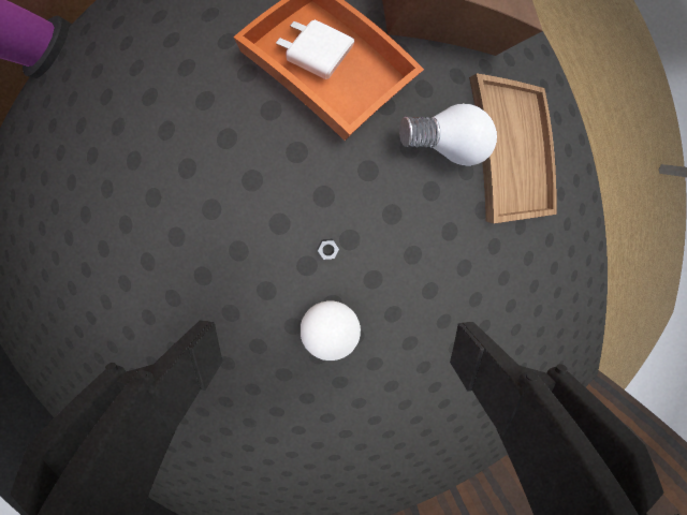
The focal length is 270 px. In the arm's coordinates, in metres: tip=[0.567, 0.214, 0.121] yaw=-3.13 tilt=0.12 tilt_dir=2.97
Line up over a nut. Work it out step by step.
Nut: pixel (327, 254)
Spot straight below the gripper: (319, 263)
Error right in the image: about 0.007 m
Error up in the image: about 0.009 m
Image right, in the arm's axes = (cos(yaw), sin(yaw)) = (cos(-3.13), sin(-3.13)) = (-1.000, -0.012)
Image up, in the arm's axes = (-sin(yaw), cos(yaw)) = (0.012, -1.000)
Move = error right * image right + error up * image up = 0.007 * (-1.000, -0.012) + 0.009 * (0.012, -1.000) = (-0.007, -0.009) m
Goal = tip + move = (0.567, 0.214) + (-0.007, -0.009) = (0.560, 0.205) m
Distance to move = sqrt((-0.007)^2 + (-0.009)^2) = 0.011 m
Already lined up (within 0.02 m)? 0.011 < 0.02, so yes
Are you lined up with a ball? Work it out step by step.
Ball: pixel (330, 330)
Spot straight below the gripper: (319, 263)
Error right in the image: about 0.005 m
Error up in the image: about -0.041 m
Image right, in the arm's axes = (cos(yaw), sin(yaw)) = (cos(-3.13), sin(-3.13)) = (-1.000, -0.012)
Image up, in the arm's axes = (-sin(yaw), cos(yaw)) = (0.012, -1.000)
Move = error right * image right + error up * image up = 0.005 * (-1.000, -0.012) + (-0.041) * (0.012, -1.000) = (-0.005, 0.041) m
Goal = tip + move = (0.567, 0.214) + (-0.005, 0.041) = (0.562, 0.255) m
Distance to move = sqrt((-0.005)^2 + 0.041^2) = 0.041 m
Lined up (within 0.02 m)? 0.041 >= 0.02, so no
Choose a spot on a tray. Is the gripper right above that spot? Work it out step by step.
Tray: pixel (352, 74)
Spot straight below the gripper: (319, 263)
Error right in the image: about 0.028 m
Error up in the image: about 0.172 m
Image right, in the arm's axes = (cos(yaw), sin(yaw)) = (cos(-3.13), sin(-3.13)) = (-1.000, -0.012)
Image up, in the arm's axes = (-sin(yaw), cos(yaw)) = (0.012, -1.000)
Move = error right * image right + error up * image up = 0.028 * (-1.000, -0.012) + 0.172 * (0.012, -1.000) = (-0.026, -0.172) m
Goal = tip + move = (0.567, 0.214) + (-0.026, -0.172) = (0.541, 0.042) m
Distance to move = sqrt((-0.026)^2 + (-0.172)^2) = 0.174 m
Lined up (within 0.02 m)? 0.174 >= 0.02, so no
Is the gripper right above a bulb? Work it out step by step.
Bulb: pixel (453, 133)
Spot straight below the gripper: (319, 263)
Error right in the image: about 0.101 m
Error up in the image: about 0.115 m
Image right, in the arm's axes = (cos(yaw), sin(yaw)) = (cos(-3.13), sin(-3.13)) = (-1.000, -0.012)
Image up, in the arm's axes = (-sin(yaw), cos(yaw)) = (0.012, -1.000)
Move = error right * image right + error up * image up = 0.101 * (-1.000, -0.012) + 0.115 * (0.012, -1.000) = (-0.100, -0.116) m
Goal = tip + move = (0.567, 0.214) + (-0.100, -0.116) = (0.467, 0.098) m
Distance to move = sqrt((-0.100)^2 + (-0.116)^2) = 0.153 m
Lined up (within 0.02 m)? 0.153 >= 0.02, so no
